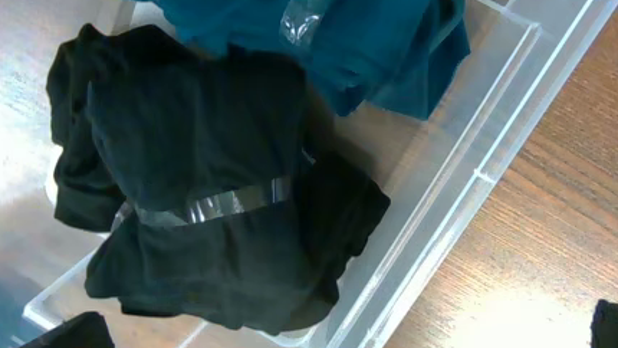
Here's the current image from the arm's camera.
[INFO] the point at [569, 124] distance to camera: 27.4 cm
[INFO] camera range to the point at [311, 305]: 28.5 cm
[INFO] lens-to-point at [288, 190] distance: 25.0 cm
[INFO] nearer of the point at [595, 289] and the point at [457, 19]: the point at [457, 19]
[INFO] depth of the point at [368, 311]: 21.9 cm
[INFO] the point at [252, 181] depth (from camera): 24.5 cm
